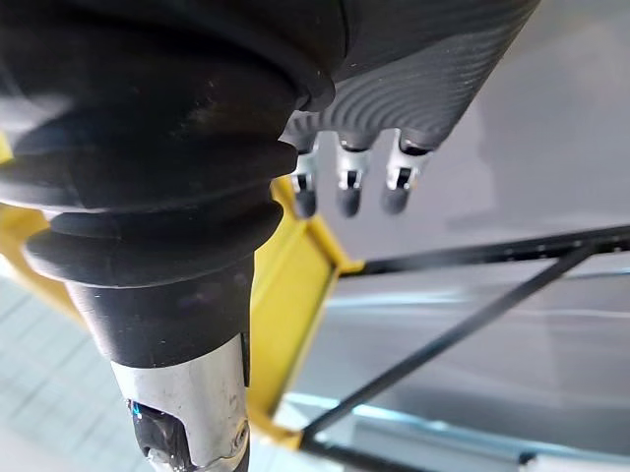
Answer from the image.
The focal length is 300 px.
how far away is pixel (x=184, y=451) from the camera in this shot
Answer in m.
0.083 m
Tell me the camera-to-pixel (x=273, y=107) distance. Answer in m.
0.059 m
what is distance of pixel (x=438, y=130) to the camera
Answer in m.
0.100 m
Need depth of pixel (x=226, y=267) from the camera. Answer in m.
0.067 m
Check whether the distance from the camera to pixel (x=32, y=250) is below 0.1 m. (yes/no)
yes
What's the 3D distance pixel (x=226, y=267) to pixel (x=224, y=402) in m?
0.046 m
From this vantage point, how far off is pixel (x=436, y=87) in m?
0.076 m
